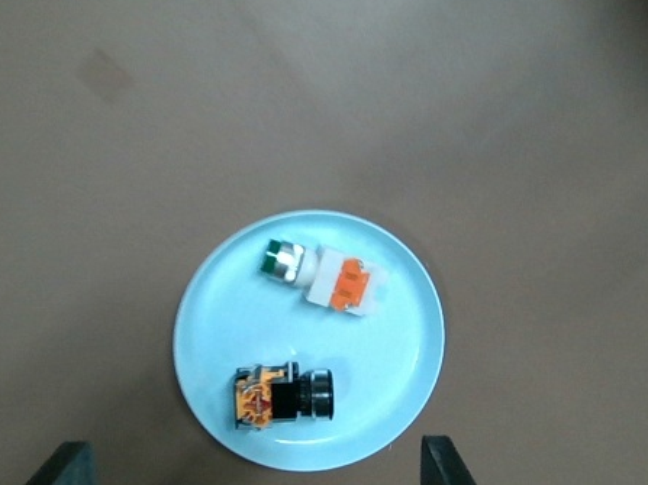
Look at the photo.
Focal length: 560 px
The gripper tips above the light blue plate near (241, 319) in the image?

no

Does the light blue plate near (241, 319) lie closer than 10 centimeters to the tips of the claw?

no

